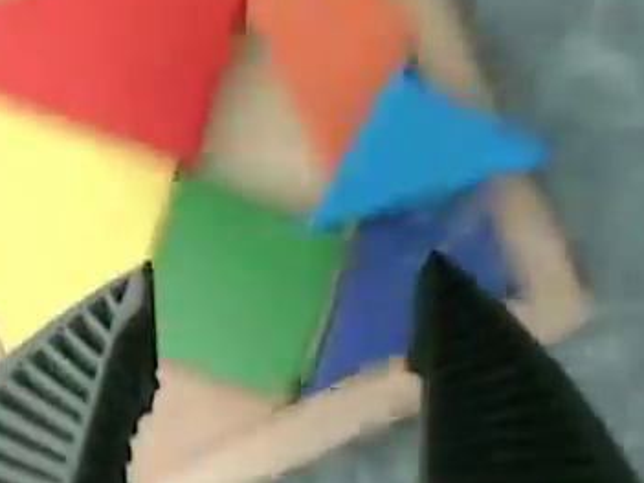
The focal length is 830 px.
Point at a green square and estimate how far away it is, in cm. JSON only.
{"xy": [244, 274], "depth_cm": 16.8}
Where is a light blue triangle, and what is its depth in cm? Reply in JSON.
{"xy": [422, 146], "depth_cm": 14.9}
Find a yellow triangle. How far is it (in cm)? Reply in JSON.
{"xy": [48, 204], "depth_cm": 16.8}
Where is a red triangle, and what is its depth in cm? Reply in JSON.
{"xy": [109, 39], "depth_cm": 16.6}
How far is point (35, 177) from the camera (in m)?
0.168
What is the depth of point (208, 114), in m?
0.169
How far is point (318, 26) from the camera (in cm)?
16.4
